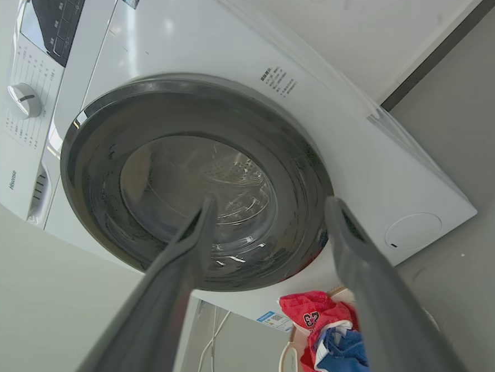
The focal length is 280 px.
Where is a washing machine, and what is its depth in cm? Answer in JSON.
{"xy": [166, 111], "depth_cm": 38.7}
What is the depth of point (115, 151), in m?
0.445
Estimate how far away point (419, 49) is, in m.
0.892
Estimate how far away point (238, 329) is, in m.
1.172
